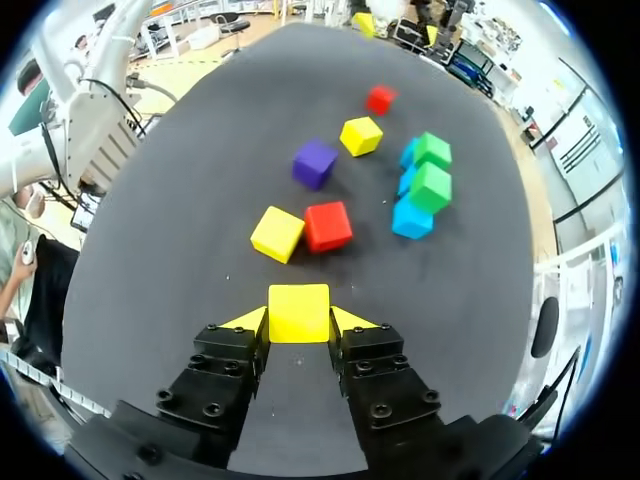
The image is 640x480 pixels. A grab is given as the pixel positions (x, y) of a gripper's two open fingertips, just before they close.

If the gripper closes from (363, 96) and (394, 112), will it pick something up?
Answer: Yes

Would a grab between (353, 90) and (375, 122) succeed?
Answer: No

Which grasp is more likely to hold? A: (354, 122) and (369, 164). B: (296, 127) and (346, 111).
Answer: A

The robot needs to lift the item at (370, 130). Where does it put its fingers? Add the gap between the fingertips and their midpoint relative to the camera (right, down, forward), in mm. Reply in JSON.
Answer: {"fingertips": [[339, 130], [378, 153]], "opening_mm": 53, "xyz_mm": [59, -104, 219]}

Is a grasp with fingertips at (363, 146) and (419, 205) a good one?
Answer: No

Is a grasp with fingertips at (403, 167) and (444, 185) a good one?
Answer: No

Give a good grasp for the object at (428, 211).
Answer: [[395, 193], [441, 213]]

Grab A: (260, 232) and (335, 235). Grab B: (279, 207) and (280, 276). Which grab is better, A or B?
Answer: B

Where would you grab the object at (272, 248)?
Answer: [[296, 206], [304, 272]]

